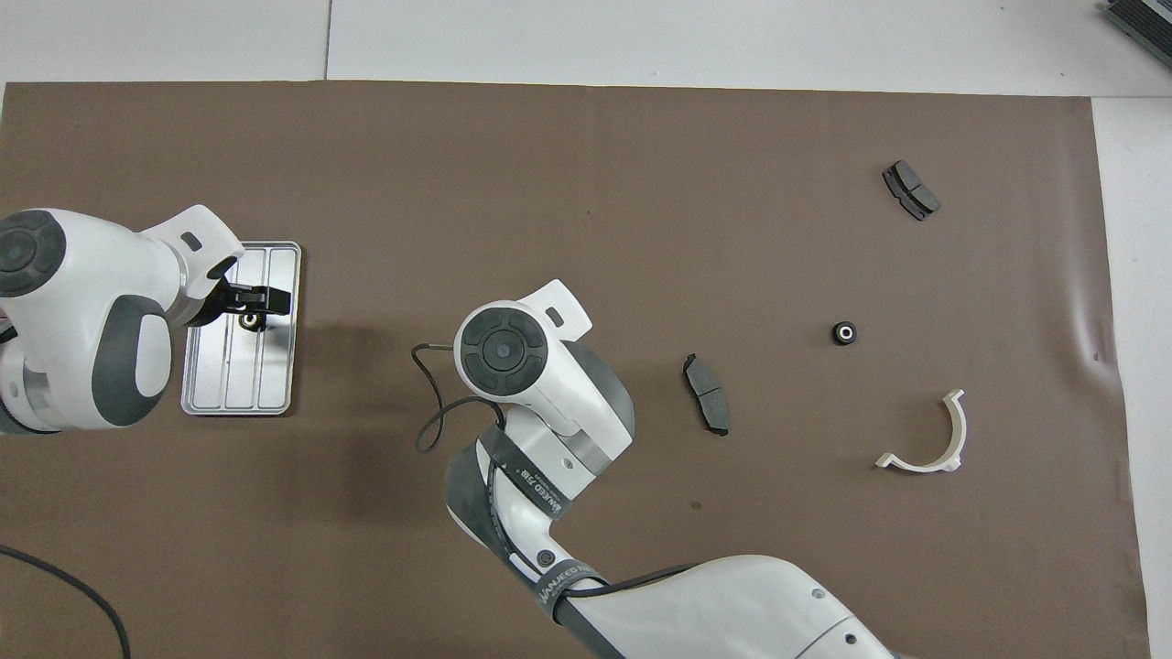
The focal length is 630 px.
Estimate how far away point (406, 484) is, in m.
0.85
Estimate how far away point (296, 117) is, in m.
0.92
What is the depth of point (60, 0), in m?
0.95
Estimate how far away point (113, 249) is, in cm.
51.2
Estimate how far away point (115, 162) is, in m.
0.92
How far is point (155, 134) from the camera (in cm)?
92.3
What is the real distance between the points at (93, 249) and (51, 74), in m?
0.68
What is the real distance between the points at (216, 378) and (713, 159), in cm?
76.3
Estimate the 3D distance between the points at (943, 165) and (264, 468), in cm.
105.5
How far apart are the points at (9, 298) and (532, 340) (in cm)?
38.1
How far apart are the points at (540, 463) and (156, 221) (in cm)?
73.4
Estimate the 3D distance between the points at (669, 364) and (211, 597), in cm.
67.8
